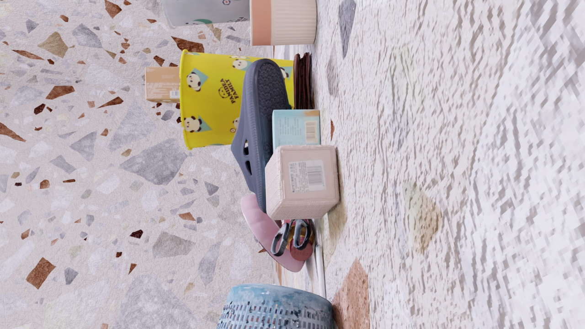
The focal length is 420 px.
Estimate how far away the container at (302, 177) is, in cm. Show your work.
Opposite edges: (264, 182), (338, 182)
Real span ≈ 10.1 cm
Apparent span = 338 - 264 = 74 px
Depth = focal length * real span / apparent span = 420 * 10.1 / 74 = 57.3 cm
